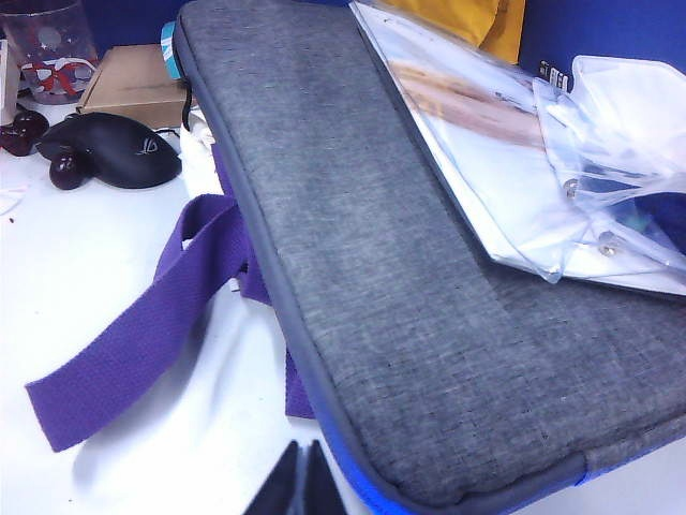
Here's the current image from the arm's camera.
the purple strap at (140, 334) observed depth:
18.9 cm
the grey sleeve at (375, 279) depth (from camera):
18.2 cm
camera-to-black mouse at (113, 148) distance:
37.5 cm
